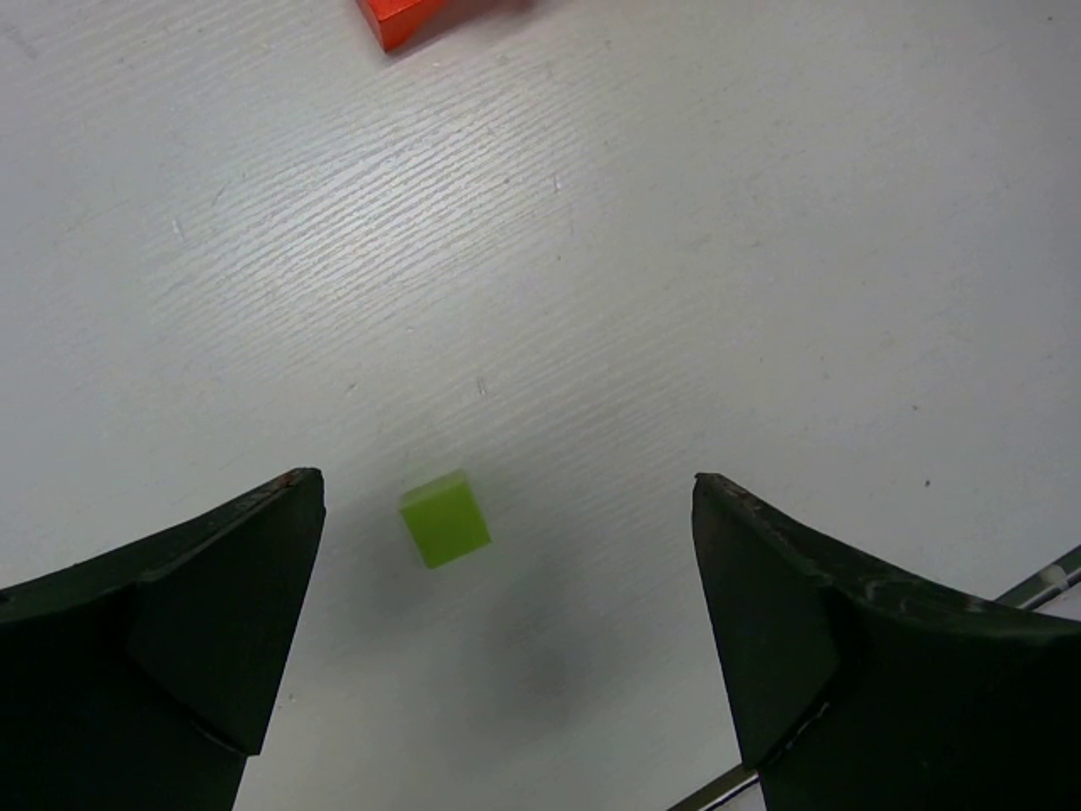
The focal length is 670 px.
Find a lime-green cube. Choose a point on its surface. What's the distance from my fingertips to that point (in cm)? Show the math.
Where the fingertips would meet: pixel (503, 486), depth ≈ 14.9 cm
Lime-green cube: pixel (446, 516), depth ≈ 24.6 cm
Ahead = object depth - fingertip depth = 24.6 - 14.9 = 9.7 cm
Right of the fingertips ≈ -2.5 cm
Down from the fingertips ≈ 2.2 cm
Straight-line distance = √(ahead² + right² + down²) = √(9.7² + (-2.5)² + 2.2²) = 10.3 cm
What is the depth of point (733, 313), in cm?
26.8
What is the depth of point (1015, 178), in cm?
27.9
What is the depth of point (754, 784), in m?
0.108
